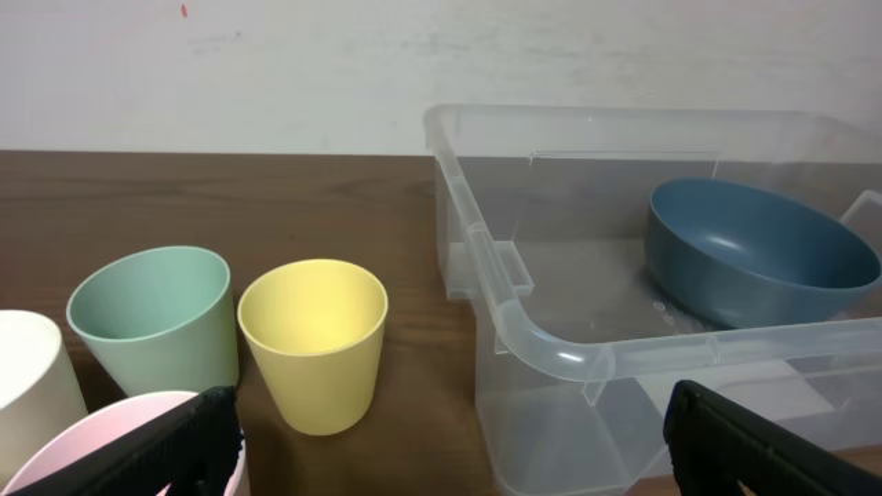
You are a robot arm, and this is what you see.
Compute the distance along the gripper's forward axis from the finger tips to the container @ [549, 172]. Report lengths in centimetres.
32.0

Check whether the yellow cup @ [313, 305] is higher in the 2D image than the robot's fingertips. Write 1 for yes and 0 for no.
1

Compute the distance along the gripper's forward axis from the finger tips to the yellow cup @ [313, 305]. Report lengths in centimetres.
15.9

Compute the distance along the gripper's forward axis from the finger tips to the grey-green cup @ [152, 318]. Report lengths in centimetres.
15.3

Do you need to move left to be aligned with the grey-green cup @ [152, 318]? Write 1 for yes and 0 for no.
1

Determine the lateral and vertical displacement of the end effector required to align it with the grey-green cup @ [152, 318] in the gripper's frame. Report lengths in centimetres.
17.8 to the left, 8.6 down

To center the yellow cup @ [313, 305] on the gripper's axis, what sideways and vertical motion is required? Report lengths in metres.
0.079 to the left, 0.079 down

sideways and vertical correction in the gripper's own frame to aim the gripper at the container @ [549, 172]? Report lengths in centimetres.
9.4 to the right, 4.3 down

